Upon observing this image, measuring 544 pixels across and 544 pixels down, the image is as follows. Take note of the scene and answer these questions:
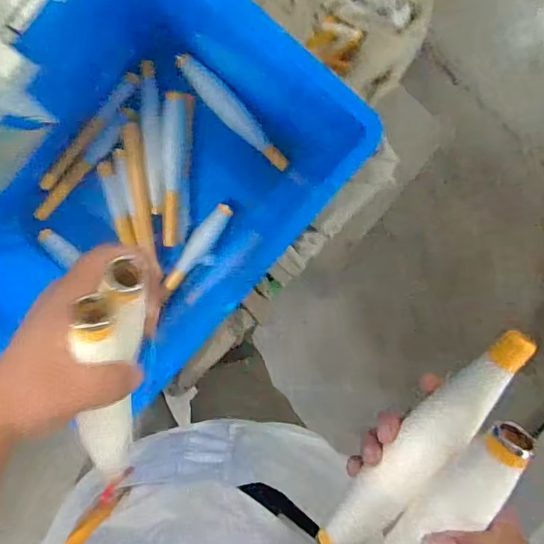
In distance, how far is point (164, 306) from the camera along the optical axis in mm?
693

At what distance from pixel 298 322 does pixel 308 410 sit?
9.44 inches

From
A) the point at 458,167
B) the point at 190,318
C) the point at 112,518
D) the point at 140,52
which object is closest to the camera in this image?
the point at 112,518

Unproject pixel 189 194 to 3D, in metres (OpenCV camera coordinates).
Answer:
(-0.122, -0.113, 0.677)

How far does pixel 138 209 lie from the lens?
2.164 ft

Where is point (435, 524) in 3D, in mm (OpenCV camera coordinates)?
(97, 156, 333)

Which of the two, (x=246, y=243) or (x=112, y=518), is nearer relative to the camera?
(x=112, y=518)

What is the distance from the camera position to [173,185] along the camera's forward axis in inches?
25.80

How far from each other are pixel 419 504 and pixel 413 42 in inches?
42.34

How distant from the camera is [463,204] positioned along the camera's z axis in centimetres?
134.0

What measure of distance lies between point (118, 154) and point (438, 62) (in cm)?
88.1

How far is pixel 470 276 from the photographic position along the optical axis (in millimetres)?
1393

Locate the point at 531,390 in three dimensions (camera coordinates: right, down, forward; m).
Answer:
(0.688, 0.315, 1.487)

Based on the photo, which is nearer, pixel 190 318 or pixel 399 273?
pixel 190 318

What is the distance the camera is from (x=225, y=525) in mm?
449

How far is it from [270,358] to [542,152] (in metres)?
0.870

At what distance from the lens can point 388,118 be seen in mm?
1209

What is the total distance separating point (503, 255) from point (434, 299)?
0.702 feet

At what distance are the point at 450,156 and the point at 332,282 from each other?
0.425m

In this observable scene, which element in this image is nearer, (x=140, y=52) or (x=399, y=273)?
(x=140, y=52)

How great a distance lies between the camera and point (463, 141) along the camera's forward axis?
50.19 inches

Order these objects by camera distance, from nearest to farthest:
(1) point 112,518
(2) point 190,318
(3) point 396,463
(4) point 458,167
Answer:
(3) point 396,463
(1) point 112,518
(2) point 190,318
(4) point 458,167

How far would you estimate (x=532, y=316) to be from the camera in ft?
4.631
